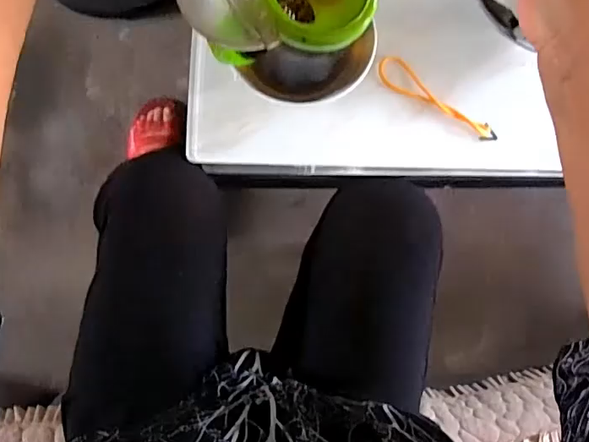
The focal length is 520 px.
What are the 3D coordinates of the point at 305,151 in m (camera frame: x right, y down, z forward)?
(0.010, -0.063, 0.474)

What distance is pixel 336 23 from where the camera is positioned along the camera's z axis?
0.310 meters

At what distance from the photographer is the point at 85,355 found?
45.6 centimetres

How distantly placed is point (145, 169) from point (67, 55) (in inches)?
21.61

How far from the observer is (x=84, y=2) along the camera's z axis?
852 mm

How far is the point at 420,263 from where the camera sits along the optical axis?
48.1 cm

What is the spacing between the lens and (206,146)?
46.0cm

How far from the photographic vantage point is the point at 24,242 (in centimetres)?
89.0

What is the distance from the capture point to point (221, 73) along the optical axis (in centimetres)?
46.0

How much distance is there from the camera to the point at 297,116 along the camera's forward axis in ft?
1.556

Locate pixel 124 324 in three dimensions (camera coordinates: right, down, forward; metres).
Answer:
(-0.155, 0.097, 0.455)

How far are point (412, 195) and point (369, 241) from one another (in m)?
0.063

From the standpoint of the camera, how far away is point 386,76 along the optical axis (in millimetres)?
476

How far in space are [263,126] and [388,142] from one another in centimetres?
11.7

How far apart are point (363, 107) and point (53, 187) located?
0.649 meters

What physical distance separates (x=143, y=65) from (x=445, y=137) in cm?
60.2

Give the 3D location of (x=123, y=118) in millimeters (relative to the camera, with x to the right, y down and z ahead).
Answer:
(-305, -177, 879)
